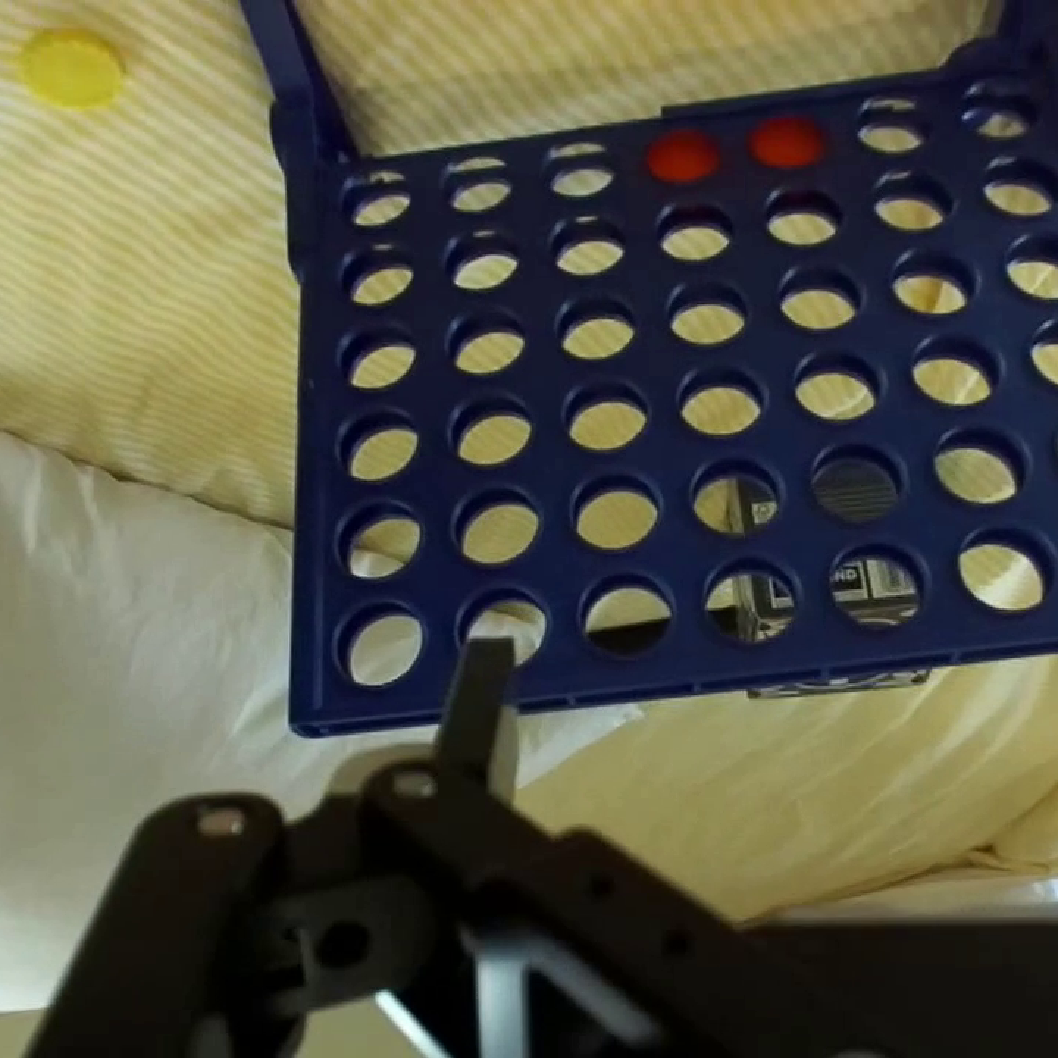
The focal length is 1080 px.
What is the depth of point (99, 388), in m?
0.530
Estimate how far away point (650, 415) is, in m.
0.331
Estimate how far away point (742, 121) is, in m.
0.375
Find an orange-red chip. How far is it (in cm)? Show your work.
Pixel: (788, 141)
Endpoints: (748, 142), (823, 142)
Size in pixels = 823 - 748 = 75 px
Real size ≈ 2.5 cm
Depth = focal length · real size / size in pixels = 1080 · 2.5 / 75 = 36.0 cm
